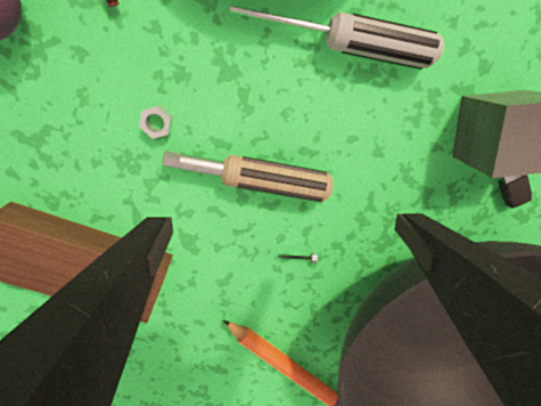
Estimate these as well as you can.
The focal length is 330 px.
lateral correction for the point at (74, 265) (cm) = left 12.2
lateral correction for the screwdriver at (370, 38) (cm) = right 4.8
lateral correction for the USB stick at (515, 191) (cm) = right 15.6
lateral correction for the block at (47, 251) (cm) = left 13.6
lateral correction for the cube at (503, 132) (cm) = right 11.5
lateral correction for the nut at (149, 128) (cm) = left 7.0
